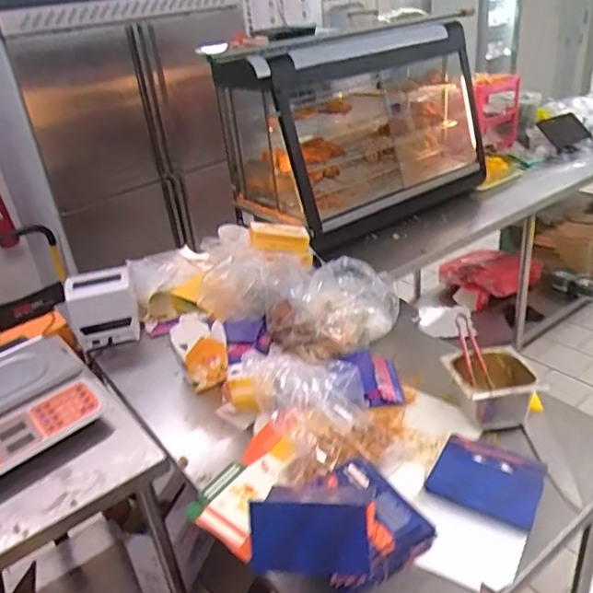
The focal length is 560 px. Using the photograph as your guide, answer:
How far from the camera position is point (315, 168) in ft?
6.792

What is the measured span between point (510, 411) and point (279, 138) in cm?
113.7

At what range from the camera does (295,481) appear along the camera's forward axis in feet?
3.367

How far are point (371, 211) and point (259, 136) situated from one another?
19.86 inches

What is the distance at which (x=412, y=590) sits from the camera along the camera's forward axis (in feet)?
2.810

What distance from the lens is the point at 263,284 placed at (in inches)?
63.32

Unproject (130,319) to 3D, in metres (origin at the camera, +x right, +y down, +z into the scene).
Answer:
(-0.489, 0.066, 1.653)

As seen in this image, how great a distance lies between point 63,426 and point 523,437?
97.3cm

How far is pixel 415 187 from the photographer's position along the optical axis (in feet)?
7.348

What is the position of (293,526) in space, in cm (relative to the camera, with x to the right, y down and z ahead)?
(-0.5, 32.7, 80.0)

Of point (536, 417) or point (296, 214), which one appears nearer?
point (536, 417)

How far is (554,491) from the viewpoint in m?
0.974

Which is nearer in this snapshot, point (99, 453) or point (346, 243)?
point (99, 453)

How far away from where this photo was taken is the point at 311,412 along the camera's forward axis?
1062 millimetres

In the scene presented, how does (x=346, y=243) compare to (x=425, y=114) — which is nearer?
(x=346, y=243)

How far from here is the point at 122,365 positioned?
1611 millimetres

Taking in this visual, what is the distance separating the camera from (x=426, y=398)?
1237 mm

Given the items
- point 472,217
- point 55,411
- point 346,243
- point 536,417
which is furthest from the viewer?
point 472,217

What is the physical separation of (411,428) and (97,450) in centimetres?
68.2

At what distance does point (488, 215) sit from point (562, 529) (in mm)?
1567

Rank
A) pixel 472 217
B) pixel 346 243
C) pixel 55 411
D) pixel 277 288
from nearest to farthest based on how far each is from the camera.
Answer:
pixel 55 411 < pixel 277 288 < pixel 346 243 < pixel 472 217

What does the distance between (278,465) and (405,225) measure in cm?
124.7

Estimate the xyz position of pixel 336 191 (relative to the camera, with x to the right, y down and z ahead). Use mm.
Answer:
(154, -405, 2158)
